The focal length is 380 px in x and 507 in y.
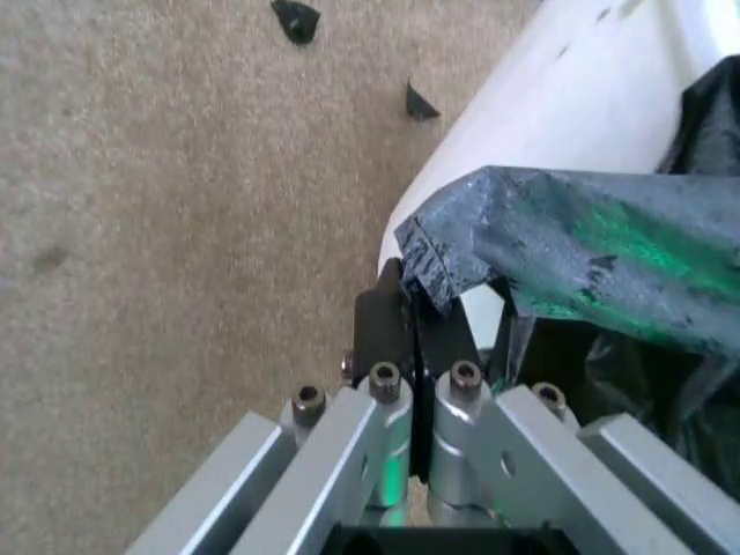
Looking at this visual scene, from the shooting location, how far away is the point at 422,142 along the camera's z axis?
414 millimetres

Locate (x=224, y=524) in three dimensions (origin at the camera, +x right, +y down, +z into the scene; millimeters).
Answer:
(-25, 31, 64)

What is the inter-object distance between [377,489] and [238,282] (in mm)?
234

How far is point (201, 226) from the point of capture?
0.966 feet

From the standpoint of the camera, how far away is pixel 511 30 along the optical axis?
0.530m

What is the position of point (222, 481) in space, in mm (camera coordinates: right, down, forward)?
(-27, 27, 68)

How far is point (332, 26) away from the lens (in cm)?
39.2

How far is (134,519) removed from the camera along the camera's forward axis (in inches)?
9.28

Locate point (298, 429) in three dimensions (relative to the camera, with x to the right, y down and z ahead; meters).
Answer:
(-0.016, 0.026, 0.087)

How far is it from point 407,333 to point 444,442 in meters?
0.027

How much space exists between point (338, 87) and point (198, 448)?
0.279m

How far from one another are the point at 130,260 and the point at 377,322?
0.234 m

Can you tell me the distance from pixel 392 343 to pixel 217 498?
0.055 m

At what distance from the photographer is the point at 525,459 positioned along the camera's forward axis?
7.1 cm

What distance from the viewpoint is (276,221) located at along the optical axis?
0.323m

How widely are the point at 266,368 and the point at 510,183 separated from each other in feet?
0.769

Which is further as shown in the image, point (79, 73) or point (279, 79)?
point (279, 79)

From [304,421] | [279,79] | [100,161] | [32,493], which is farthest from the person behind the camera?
[279,79]

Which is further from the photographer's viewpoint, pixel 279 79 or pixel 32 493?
pixel 279 79

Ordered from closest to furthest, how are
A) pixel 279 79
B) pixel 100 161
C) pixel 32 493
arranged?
pixel 32 493
pixel 100 161
pixel 279 79

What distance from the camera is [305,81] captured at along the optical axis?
365 mm

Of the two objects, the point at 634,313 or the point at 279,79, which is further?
the point at 279,79

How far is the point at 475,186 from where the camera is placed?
0.110 meters
